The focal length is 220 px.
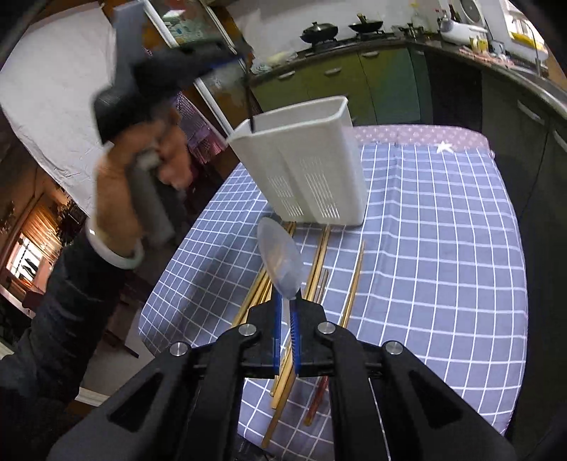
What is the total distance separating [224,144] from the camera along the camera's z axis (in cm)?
131.2

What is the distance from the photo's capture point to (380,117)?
4.847 ft

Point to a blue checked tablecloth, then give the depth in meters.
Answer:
(443, 231), 0.221 meters

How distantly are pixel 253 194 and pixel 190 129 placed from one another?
102.9 centimetres

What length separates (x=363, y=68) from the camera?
3.823 ft

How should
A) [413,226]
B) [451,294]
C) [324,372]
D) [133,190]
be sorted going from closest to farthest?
[324,372] → [133,190] → [451,294] → [413,226]

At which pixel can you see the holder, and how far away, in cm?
[312, 167], 22.7 cm

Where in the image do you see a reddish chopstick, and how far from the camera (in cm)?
(317,401), 17.0 cm

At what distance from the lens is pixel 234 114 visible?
1.283 meters

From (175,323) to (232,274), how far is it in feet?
0.443

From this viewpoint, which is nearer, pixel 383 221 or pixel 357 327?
pixel 357 327

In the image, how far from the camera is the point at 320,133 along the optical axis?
18.4 centimetres

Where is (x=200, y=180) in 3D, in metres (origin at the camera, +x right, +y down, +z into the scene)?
(-0.612, -0.408, 1.541)

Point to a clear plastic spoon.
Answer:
[280, 255]

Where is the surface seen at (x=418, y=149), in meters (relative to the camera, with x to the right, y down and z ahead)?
(0.254, -0.157, 0.324)

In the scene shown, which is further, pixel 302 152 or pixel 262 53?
pixel 262 53

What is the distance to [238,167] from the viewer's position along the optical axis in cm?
55.5

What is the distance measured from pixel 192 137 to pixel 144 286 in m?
1.196

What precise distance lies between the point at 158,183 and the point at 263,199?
10.73 inches

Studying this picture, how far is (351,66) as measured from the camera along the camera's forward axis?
3.861 ft

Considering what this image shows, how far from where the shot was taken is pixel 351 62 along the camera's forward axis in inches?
45.49
